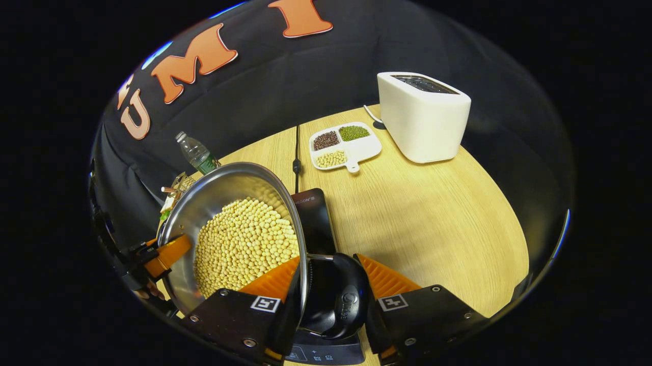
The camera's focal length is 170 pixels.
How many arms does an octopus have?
An octopus has eight arms.
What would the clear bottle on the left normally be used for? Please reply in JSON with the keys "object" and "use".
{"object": "bottle", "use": "holding liquid"}
How far is the pot at (224, 185) from where the picture was taken?
The camera is 208 mm from the pot at (224, 185).
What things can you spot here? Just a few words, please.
Metal pan, beans, divided dish, white appliance, bottle, gripper, table, orange letters
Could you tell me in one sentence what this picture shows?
A gripper with orange and black fingers holds a metal pan of pale yellow beans over a wooden table, with a divided dish and a white appliance further back.
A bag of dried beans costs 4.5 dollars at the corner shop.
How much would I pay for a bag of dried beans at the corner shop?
A bag of dried beans costs 4.5 dollars.
